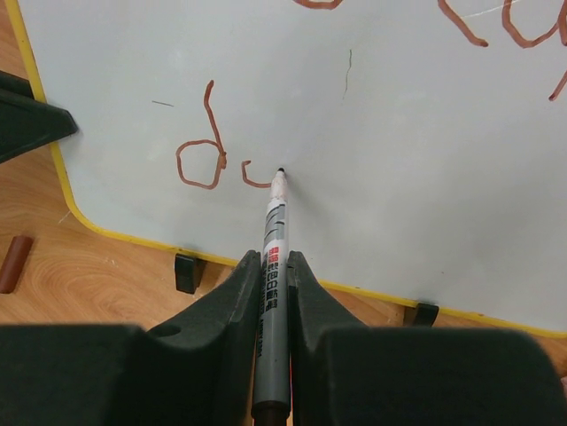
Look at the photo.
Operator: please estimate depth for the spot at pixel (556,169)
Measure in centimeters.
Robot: About 17.5 centimeters.
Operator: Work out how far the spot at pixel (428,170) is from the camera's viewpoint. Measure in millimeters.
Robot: Roughly 187 millimeters from the viewpoint.
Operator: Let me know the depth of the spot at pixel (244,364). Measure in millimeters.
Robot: 88 millimeters from the camera.
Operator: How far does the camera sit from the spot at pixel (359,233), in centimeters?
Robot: It's 21.9 centimeters away.
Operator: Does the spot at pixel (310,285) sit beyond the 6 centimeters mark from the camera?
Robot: Yes.
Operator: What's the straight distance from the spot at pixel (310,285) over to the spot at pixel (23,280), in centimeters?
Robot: Approximately 26.5 centimeters.
